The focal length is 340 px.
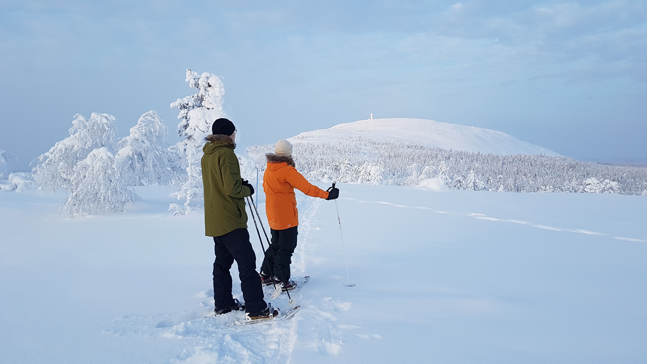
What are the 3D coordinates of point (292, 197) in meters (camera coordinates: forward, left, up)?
(4.13, 0.38, -0.20)

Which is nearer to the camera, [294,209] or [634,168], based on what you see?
[294,209]

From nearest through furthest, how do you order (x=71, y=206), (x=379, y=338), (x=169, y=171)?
(x=379, y=338) → (x=71, y=206) → (x=169, y=171)

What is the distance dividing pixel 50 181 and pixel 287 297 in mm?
10626

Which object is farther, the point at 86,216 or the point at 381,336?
the point at 86,216

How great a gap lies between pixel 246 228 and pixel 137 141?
32.0 ft

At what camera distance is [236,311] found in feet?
11.7

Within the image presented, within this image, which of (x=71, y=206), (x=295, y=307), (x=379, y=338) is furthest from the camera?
(x=71, y=206)

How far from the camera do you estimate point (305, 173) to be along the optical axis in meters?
70.3

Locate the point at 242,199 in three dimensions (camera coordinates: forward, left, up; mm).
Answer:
(3320, 791, -176)

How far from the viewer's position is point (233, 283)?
444cm

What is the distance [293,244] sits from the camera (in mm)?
4188

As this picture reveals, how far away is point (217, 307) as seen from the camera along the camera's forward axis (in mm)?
3518

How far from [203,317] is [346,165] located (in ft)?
212

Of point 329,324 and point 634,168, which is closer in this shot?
point 329,324

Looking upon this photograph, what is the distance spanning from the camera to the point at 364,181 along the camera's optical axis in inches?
2149

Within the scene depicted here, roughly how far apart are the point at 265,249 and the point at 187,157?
8.16m

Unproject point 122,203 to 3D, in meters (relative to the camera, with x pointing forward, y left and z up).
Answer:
(11.03, 6.54, -0.69)

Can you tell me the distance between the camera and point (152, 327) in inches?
123

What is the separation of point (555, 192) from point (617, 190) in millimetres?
40389

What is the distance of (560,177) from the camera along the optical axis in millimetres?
79188

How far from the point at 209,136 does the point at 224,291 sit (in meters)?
1.61

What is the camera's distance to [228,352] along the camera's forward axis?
2.75 metres
